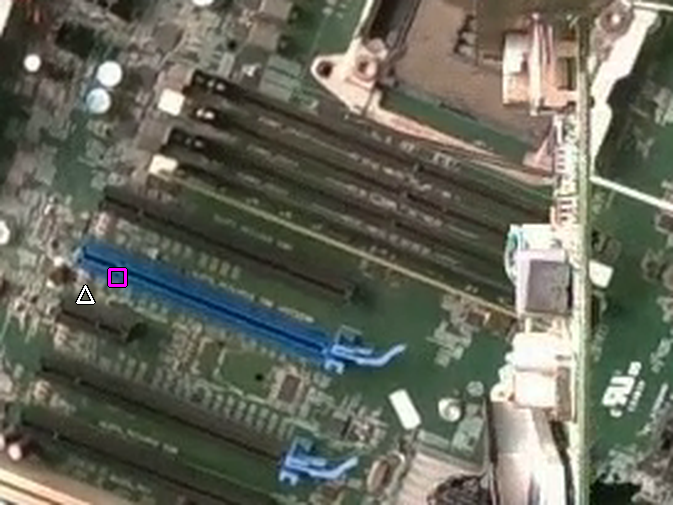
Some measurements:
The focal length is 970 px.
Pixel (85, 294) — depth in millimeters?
348

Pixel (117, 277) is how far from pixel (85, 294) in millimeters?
15

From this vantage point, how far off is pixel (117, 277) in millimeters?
342

